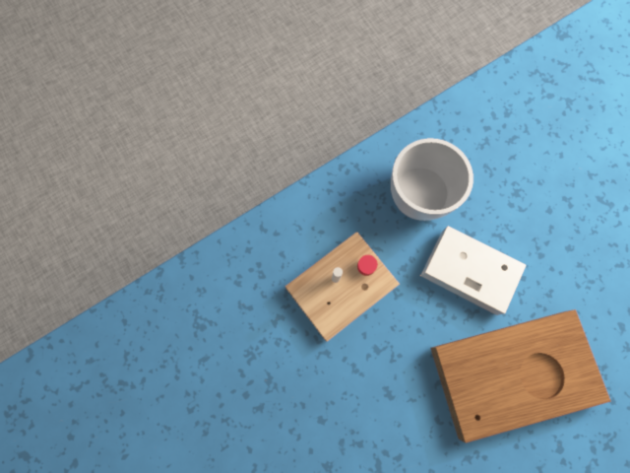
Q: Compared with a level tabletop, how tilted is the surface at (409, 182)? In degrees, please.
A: 0
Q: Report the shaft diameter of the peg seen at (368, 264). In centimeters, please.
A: 2.0
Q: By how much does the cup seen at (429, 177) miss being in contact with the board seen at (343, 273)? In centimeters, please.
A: 5.2
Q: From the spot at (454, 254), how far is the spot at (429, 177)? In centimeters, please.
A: 9.5
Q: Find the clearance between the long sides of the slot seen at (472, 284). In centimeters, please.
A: 0.9
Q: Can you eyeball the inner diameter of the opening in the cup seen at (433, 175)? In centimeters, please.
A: 7.4
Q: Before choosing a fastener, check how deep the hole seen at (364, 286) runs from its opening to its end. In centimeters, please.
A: 0.5
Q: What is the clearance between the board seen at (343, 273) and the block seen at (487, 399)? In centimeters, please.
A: 7.2
